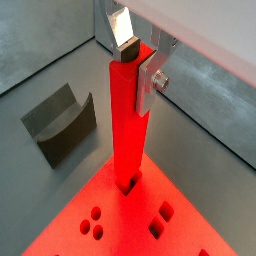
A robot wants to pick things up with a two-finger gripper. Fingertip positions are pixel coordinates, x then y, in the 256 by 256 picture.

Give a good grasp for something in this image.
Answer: [[74, 110], [100, 114]]

